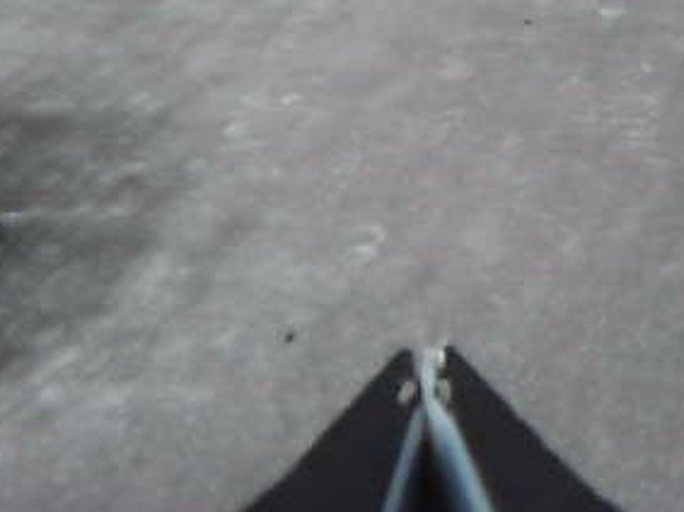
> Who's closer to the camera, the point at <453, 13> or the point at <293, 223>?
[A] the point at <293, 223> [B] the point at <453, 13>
A
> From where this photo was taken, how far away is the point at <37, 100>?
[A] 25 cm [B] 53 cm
B
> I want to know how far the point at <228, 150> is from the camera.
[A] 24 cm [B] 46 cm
B
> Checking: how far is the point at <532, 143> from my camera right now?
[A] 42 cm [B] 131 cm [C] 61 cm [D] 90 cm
A
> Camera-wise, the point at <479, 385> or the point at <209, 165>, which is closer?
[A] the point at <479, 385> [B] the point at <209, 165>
A
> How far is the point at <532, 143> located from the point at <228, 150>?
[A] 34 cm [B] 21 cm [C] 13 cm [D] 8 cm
C
